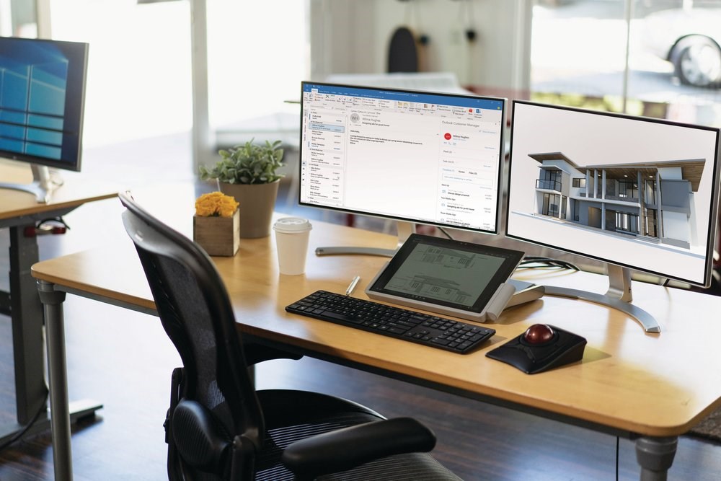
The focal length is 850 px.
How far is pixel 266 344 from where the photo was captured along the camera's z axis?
5.82 feet

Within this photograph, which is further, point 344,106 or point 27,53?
point 27,53

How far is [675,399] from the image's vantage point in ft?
4.81

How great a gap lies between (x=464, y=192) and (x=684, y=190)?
0.54 m

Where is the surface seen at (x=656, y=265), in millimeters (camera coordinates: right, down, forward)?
(619, 51, 1785)

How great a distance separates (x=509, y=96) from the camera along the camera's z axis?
663 centimetres

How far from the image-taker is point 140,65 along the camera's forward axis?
272 inches

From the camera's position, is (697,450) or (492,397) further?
(697,450)

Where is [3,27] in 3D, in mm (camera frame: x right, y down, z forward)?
(-2330, -1392, 5570)

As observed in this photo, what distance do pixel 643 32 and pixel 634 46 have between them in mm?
115

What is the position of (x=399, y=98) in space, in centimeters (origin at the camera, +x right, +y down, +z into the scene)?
(10, -35, 211)

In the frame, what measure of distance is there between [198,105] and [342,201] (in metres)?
4.28

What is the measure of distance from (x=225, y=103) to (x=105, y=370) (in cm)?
348

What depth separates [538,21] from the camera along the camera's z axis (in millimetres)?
6496

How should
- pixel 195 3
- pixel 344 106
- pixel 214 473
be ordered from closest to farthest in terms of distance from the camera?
pixel 214 473 < pixel 344 106 < pixel 195 3

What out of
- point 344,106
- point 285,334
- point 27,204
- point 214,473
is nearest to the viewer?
point 214,473

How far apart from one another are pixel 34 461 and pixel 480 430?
1.44 m

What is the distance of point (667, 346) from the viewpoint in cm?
170

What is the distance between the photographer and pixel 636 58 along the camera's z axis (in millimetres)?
6227

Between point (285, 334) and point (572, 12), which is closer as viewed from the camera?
point (285, 334)

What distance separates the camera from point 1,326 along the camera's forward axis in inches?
147

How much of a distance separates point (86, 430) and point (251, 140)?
1.16 metres

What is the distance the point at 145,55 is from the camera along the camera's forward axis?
6.82 meters
